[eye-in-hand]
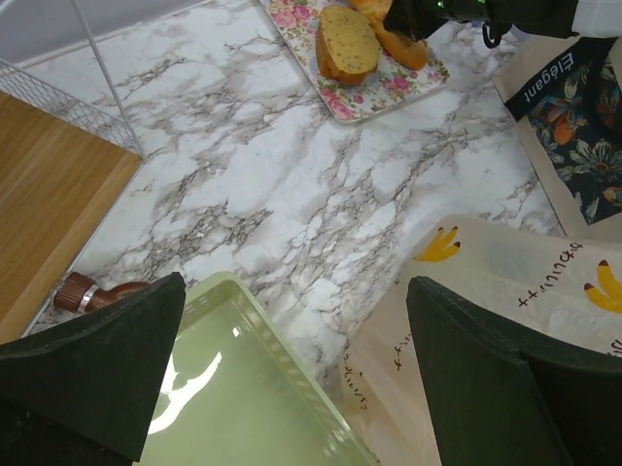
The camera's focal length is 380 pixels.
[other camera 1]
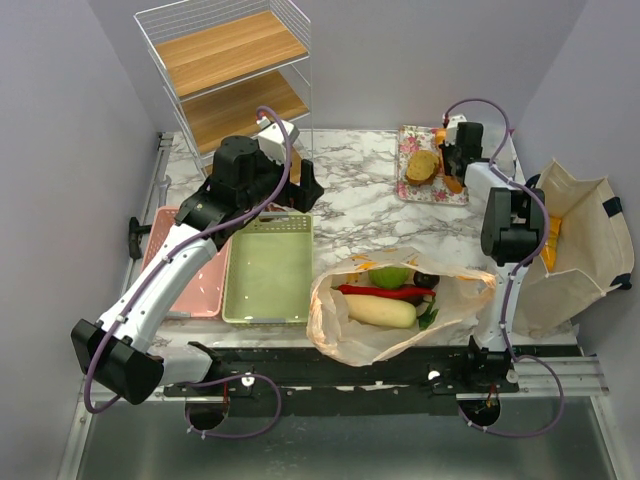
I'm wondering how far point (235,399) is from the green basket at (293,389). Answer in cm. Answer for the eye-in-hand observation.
6.1
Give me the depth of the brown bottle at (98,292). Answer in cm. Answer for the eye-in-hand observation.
38.5
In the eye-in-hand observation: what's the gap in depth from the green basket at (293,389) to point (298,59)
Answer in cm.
14.3
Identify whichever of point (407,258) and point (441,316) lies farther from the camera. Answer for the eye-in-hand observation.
point (407,258)
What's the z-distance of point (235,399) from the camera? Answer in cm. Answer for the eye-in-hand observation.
39.9
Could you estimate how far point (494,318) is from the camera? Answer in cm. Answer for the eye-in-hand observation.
9.6
